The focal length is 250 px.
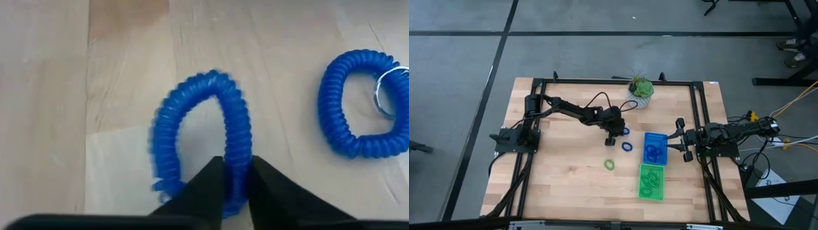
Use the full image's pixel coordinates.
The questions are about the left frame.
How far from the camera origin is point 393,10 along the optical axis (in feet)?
0.467

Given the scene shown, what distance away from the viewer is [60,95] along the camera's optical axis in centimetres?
12.9

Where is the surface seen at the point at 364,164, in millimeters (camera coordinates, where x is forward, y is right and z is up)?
(109, 72, -22)

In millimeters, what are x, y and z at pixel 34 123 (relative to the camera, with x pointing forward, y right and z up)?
(124, -83, -4)

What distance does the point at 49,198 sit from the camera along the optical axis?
0.109 meters

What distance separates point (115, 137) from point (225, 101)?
2.24 inches

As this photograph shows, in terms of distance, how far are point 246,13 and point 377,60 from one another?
7.3 centimetres

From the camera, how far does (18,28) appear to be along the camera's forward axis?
5.85 inches

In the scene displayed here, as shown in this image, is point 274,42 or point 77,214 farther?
point 274,42

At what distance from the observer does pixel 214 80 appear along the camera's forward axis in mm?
99

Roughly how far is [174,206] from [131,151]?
60 millimetres

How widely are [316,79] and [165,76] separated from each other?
7.8cm

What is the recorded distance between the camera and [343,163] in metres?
0.109

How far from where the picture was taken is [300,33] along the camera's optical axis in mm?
139

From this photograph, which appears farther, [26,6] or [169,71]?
[26,6]

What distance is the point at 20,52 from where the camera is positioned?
5.57 inches

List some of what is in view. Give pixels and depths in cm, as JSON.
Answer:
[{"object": "blue spring keychain", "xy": [201, 129], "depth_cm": 11.8}]

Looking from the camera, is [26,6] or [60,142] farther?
[26,6]
